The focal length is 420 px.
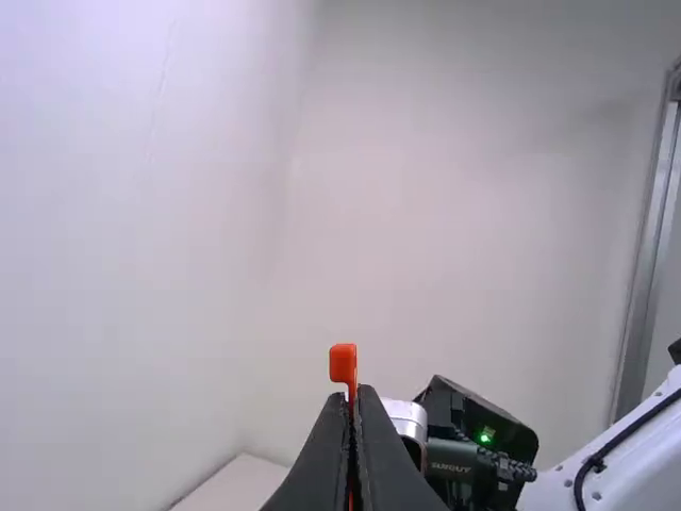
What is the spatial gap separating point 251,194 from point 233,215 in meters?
0.079

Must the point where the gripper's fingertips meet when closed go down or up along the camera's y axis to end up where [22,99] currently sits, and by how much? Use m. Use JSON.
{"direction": "up", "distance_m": 0.197}

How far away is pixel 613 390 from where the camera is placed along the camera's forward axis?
82.8 cm

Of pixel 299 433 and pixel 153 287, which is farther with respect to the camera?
pixel 299 433

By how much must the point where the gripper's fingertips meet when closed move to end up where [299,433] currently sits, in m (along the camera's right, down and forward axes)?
(-0.117, 0.371, 0.870)

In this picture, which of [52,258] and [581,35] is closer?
[52,258]

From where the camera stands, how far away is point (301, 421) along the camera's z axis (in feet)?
3.163

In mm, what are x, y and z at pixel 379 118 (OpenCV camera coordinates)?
(67, -319, 940)

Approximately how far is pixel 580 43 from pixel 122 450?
1.131 metres

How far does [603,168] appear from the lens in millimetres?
847

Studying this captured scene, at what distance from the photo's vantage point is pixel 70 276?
1.635ft

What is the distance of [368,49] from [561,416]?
902 millimetres

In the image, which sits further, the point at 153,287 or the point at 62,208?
the point at 153,287

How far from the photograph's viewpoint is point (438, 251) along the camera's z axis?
912mm

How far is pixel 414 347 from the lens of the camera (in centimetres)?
91.7

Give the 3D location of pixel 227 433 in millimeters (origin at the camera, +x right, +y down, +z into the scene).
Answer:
(-278, 395, 937)

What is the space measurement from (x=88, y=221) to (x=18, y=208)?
8.5cm

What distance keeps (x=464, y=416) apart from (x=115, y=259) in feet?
1.651

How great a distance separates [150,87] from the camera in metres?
0.571

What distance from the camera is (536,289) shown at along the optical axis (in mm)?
870

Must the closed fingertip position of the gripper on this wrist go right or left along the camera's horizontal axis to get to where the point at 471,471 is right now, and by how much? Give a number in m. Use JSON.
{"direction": "right", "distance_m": 0.068}

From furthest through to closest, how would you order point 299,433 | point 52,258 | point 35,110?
1. point 299,433
2. point 52,258
3. point 35,110

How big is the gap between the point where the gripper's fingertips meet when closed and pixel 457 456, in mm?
165

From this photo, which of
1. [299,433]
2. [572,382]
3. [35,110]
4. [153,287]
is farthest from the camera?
[299,433]

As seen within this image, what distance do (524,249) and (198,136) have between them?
2.210ft

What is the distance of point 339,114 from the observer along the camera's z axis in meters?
0.958

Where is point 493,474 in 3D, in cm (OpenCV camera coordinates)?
(8.3, 12.5, 23.9)
